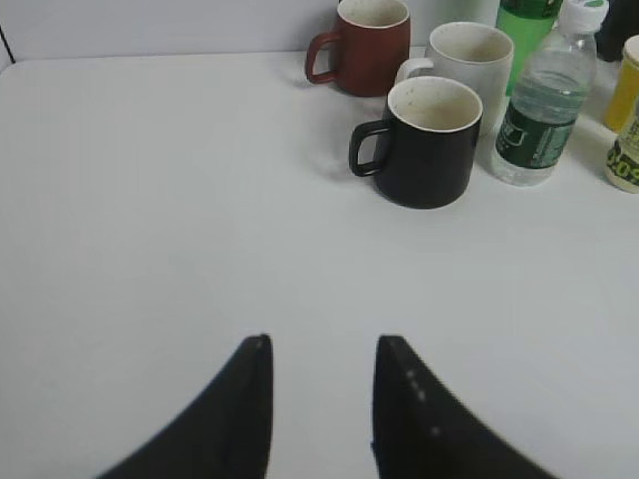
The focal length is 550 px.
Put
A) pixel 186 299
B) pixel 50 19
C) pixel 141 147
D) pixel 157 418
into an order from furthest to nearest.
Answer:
1. pixel 50 19
2. pixel 141 147
3. pixel 186 299
4. pixel 157 418

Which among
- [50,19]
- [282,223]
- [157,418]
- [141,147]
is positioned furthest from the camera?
[50,19]

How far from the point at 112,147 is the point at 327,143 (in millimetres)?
214

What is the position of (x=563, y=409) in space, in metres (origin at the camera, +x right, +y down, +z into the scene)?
(0.161, 0.112, 0.371)

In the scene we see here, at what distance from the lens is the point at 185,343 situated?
1.297 ft

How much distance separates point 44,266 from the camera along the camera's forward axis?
1.437 feet

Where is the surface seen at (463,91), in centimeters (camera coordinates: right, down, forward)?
(12.6, -13.0, 48.3)

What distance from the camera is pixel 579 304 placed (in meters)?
0.43

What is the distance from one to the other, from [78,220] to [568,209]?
17.03 inches

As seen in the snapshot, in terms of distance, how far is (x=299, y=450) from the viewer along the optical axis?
34.7 cm

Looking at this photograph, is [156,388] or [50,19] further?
[50,19]

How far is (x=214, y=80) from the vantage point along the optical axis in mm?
629

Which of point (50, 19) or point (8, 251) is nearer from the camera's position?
point (8, 251)

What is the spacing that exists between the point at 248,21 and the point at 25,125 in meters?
0.27

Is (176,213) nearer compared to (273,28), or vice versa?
(176,213)

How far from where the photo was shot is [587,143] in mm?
568

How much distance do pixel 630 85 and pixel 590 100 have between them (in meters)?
0.07

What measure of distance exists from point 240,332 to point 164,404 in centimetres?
7.2

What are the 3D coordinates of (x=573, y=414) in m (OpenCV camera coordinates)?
(0.167, 0.115, 0.369)

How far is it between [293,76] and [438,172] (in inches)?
10.09

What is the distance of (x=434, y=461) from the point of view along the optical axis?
0.243 feet

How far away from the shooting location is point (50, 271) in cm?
43.6

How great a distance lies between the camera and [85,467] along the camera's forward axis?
337 millimetres
